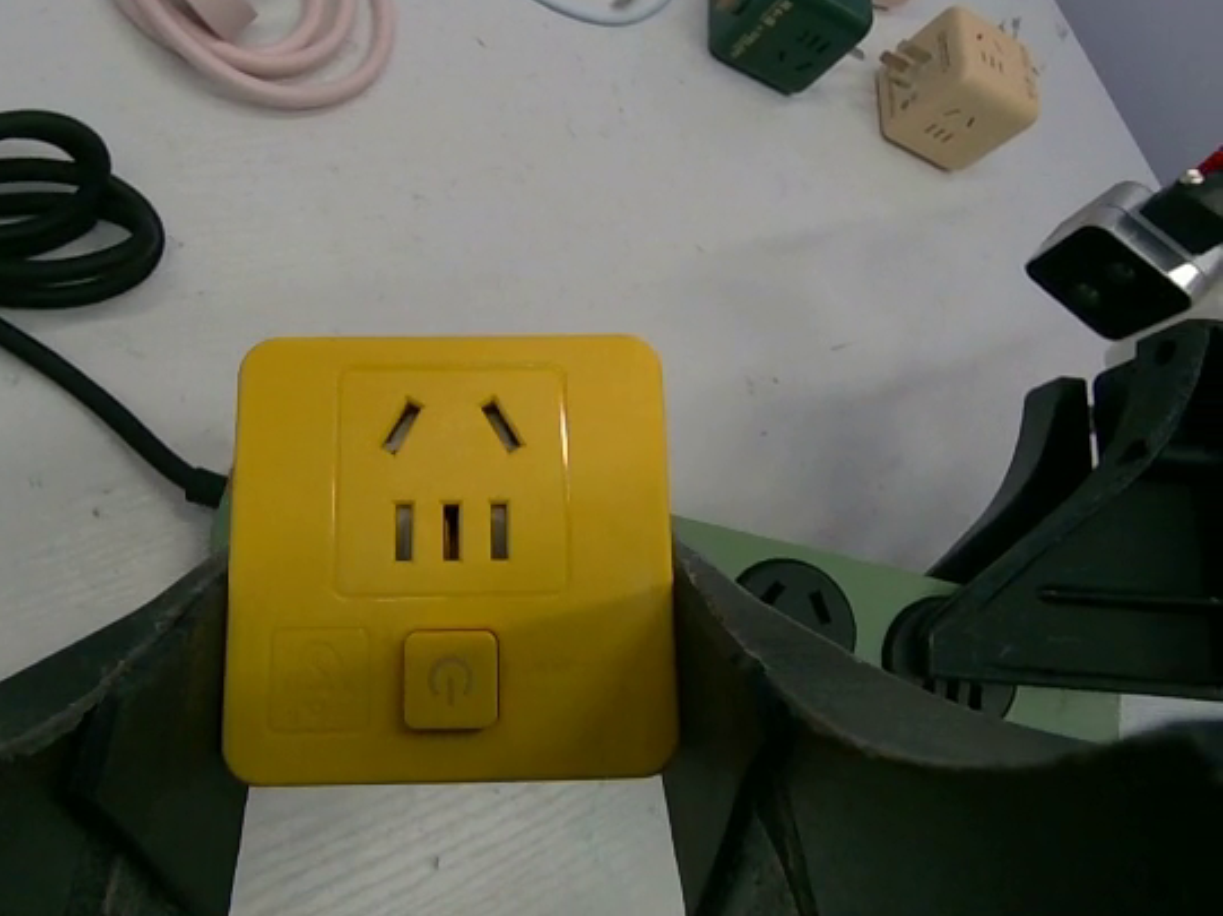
Query: Is the yellow adapter narrow enough for a 38 mm grip? Write 1 for yes and 0 for no.
Result: 0
Query: Keeping the tan cube at (959, 82) where it is, which way must the yellow adapter be moved to reach it, right or left?
Result: right
Query: I'm curious, is the tan cube at (959, 82) narrower than 100 mm? Write 1 for yes and 0 for no.
Result: 1
Query: To bring the yellow adapter over to the tan cube at (959, 82), does the robot need to move it down or up in the image?
Result: up
Query: From the camera's viewpoint, does the tan cube at (959, 82) sit closer or farther than the yellow adapter?
Result: farther
